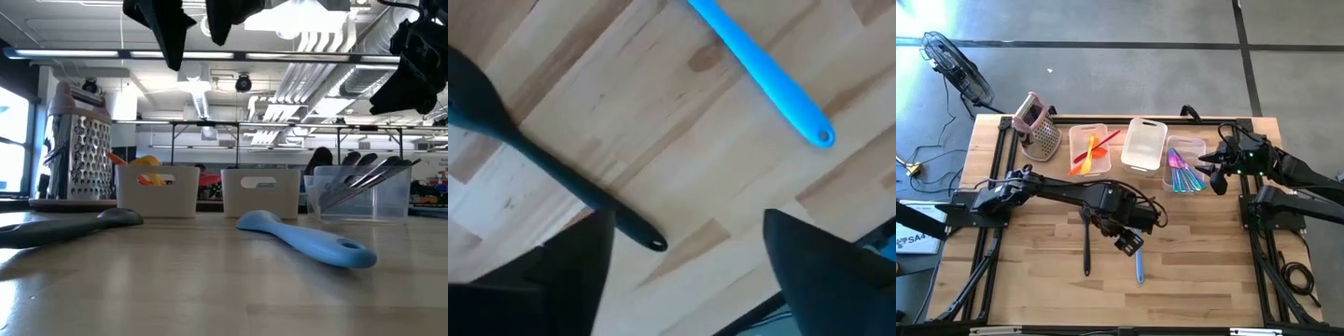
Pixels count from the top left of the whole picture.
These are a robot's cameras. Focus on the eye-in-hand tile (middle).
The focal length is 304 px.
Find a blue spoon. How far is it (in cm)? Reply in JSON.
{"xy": [760, 64], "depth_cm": 22.2}
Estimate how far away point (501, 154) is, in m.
0.250
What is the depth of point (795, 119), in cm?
24.2
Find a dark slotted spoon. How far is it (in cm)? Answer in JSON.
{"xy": [498, 130], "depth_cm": 23.4}
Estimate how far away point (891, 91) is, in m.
0.247
